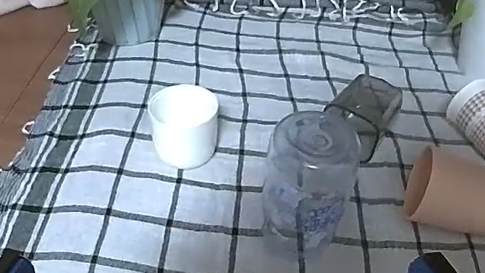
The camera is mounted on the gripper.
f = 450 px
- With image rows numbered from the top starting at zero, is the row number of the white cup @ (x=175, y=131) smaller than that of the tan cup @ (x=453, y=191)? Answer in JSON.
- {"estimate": "yes"}
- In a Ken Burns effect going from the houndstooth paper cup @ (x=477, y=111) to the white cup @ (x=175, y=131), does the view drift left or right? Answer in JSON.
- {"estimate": "left"}
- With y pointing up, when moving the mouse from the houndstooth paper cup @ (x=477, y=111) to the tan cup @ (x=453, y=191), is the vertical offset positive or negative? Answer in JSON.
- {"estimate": "negative"}
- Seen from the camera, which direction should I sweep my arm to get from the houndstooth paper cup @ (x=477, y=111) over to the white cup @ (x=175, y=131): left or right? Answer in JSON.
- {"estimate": "left"}
